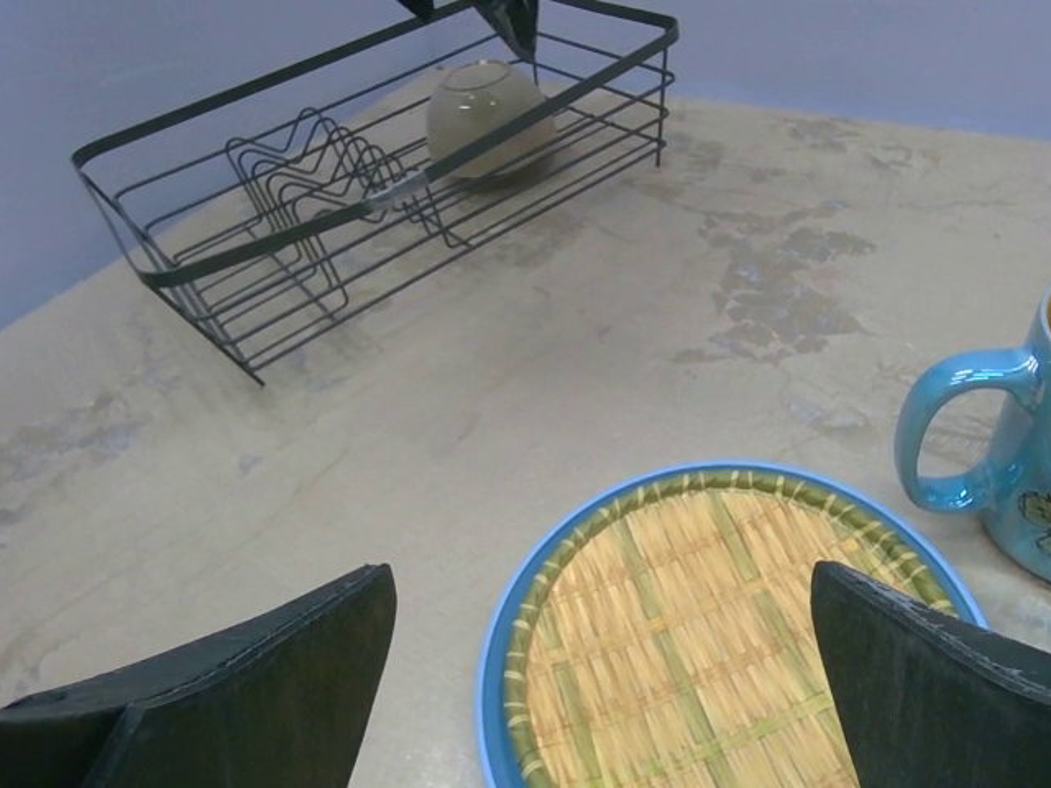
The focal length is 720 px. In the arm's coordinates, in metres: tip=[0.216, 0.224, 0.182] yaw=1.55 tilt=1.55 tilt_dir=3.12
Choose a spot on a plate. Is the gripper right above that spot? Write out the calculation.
Plate: at (705, 632)
Where the gripper would land: below the picture
Error right in the picture ≈ 0.020 m
Error up in the picture ≈ 0.068 m
Picture right, in the arm's axes = (cos(yaw), sin(yaw)) = (cos(1.55), sin(1.55)) = (0.021, 1.000)
Picture up, in the arm's axes = (-sin(yaw), cos(yaw)) = (-1.000, 0.021)
Move = error right · picture right + error up · picture up = 0.020 · (0.021, 1.000) + 0.068 · (-1.000, 0.021) = (-0.068, 0.021) m
New position = tip + move = (0.216, 0.224) + (-0.068, 0.021) = (0.148, 0.245) m
Length of the move = √((-0.068)² + 0.021²) = 0.071 m
Lined up (within 0.02 m)? 0.071 ≥ 0.02, so no
